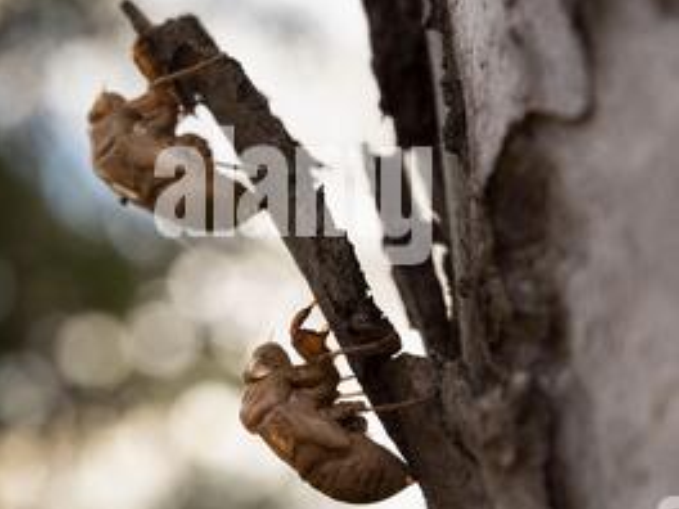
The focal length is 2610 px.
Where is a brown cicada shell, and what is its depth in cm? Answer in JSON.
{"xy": [317, 422], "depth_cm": 38.2}
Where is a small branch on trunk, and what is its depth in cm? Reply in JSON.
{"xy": [302, 181], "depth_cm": 36.1}
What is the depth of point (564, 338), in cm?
31.3
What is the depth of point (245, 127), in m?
0.368
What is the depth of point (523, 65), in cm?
32.5
